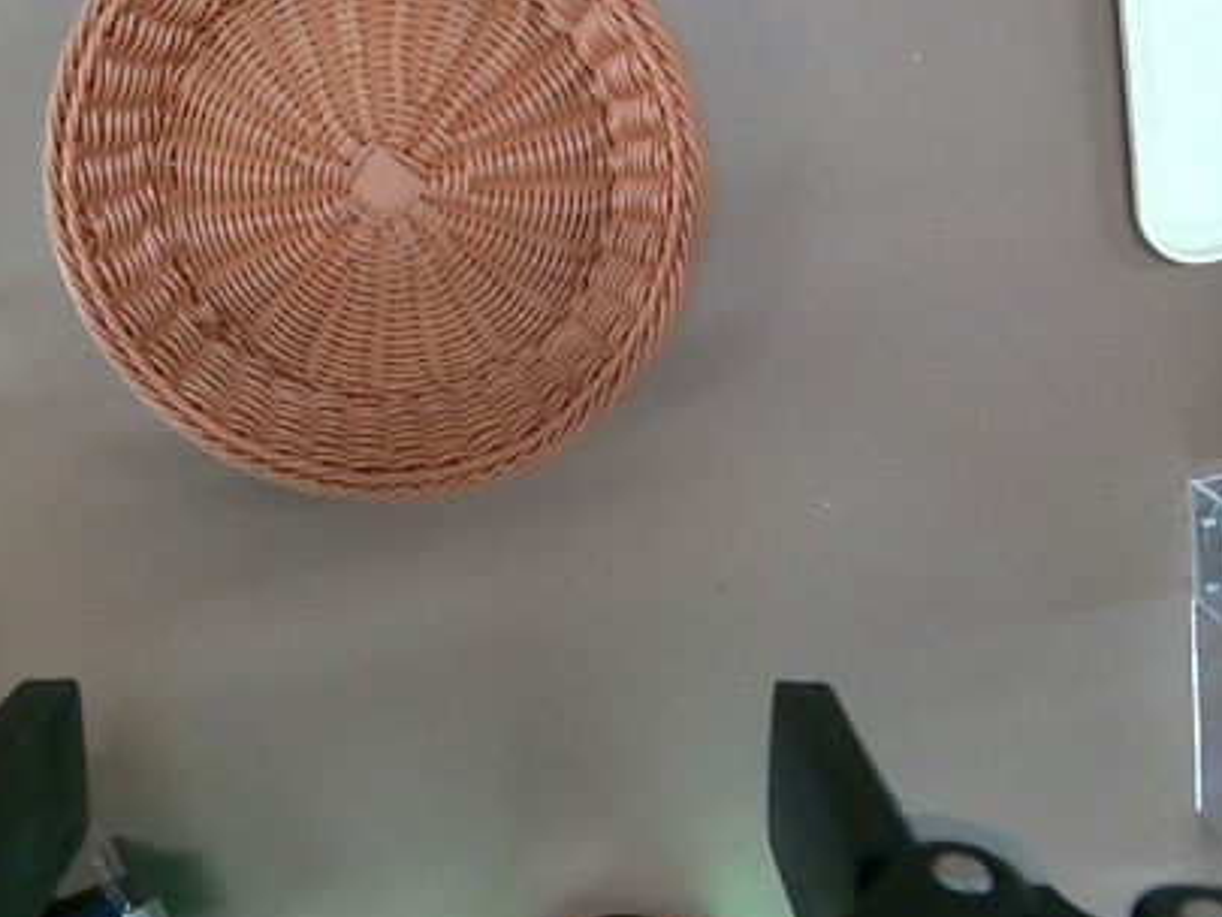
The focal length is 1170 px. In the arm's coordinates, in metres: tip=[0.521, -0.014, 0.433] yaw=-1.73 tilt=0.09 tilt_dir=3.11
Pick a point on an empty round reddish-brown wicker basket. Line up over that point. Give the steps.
Empty round reddish-brown wicker basket: at (372, 167)
Going straight down, the gripper lands at: (483, 221)
Offset right in the picture ≈ -0.052 m
Offset up in the picture ≈ 0.027 m
Picture right, in the arm's axes = (cos(yaw), sin(yaw)) = (cos(-1.73), sin(-1.73)) = (-0.159, -0.987)
Picture up, in the arm's axes = (-sin(yaw), cos(yaw)) = (0.987, -0.159)
Move = offset right × picture right + offset up × picture up = -0.052 × (-0.159, -0.987) + 0.027 × (0.987, -0.159) = (0.035, 0.047) m
New position = tip + move = (0.521, -0.014) + (0.035, 0.047) = (0.556, 0.033) m
Length of the move = √(0.035² + 0.047²) = 0.059 m
Lined up already (within 0.02 m)? 0.059 ≥ 0.02, so no
